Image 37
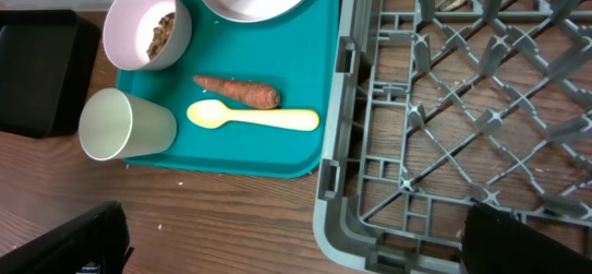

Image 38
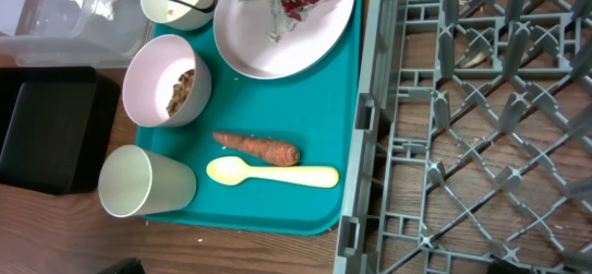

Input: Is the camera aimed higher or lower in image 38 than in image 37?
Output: higher
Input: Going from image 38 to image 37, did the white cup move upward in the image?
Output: yes
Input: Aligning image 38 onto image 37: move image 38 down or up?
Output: up
